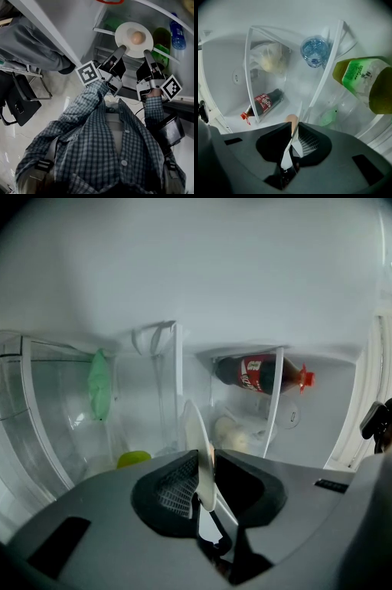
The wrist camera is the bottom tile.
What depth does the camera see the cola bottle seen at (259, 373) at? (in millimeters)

241 mm from the camera.

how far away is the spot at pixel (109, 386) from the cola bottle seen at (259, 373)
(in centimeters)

Around 36.6 cm.

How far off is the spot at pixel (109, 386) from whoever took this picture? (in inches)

I'd say 10.1 in.

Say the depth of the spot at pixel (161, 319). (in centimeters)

11.0 cm or so.

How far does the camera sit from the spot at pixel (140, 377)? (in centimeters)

That's 35.1 cm.

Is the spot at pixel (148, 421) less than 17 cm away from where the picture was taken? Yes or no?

no

